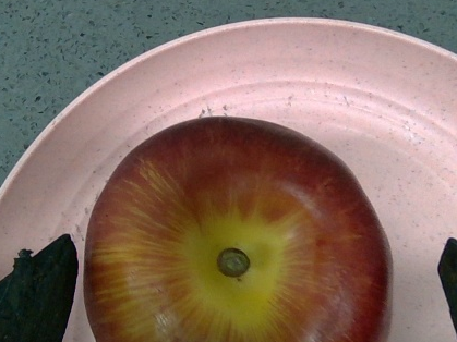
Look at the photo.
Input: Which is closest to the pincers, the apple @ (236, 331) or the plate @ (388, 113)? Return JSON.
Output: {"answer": "apple"}
